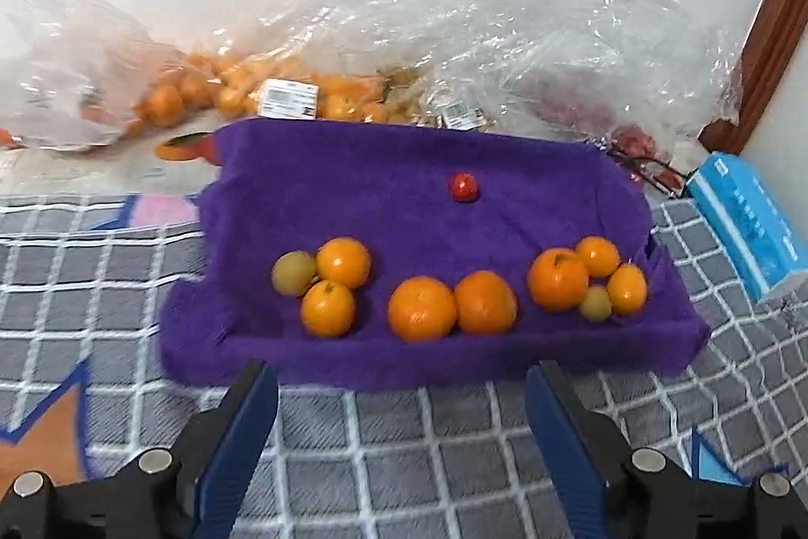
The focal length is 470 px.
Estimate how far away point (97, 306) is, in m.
0.259
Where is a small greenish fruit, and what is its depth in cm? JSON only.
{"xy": [597, 303], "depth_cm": 30.8}
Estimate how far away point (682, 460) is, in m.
0.251
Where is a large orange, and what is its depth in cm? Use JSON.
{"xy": [558, 280], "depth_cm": 29.9}
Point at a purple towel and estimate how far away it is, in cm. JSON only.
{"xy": [379, 193], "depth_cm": 37.0}
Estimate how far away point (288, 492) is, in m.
0.211
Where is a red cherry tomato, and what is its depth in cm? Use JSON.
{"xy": [463, 187], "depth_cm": 36.9}
